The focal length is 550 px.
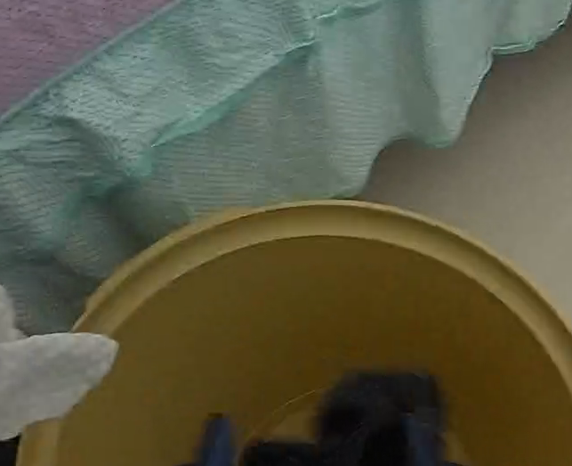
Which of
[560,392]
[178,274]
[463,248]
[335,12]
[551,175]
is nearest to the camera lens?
[560,392]

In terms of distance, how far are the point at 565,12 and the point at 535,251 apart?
25.7 centimetres

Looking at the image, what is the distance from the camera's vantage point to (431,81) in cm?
41.5

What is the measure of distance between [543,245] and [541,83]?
243 mm

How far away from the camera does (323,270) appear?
0.309 m

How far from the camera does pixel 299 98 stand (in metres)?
0.362

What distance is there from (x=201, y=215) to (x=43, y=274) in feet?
0.371

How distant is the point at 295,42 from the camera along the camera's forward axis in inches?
12.74

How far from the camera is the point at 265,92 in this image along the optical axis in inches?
13.46

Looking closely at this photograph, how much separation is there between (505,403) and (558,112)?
457 millimetres

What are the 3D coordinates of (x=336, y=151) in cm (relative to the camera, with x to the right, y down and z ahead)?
(3.8, -6.3, 41.5)

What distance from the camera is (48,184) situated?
28.3 centimetres

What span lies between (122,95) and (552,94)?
557 millimetres

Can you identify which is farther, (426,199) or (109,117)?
(426,199)

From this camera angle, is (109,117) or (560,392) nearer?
(560,392)

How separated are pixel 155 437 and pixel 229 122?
212 millimetres

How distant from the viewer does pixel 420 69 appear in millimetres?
404

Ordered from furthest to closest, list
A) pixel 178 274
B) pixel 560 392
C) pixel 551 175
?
pixel 551 175
pixel 178 274
pixel 560 392

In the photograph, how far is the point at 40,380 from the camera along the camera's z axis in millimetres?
114

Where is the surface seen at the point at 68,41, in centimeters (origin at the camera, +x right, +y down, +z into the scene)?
(-10.6, -9.5, 24.2)

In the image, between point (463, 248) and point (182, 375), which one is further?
point (182, 375)

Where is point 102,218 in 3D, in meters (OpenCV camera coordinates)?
(-0.116, -0.011, 0.333)

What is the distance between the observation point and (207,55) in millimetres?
300
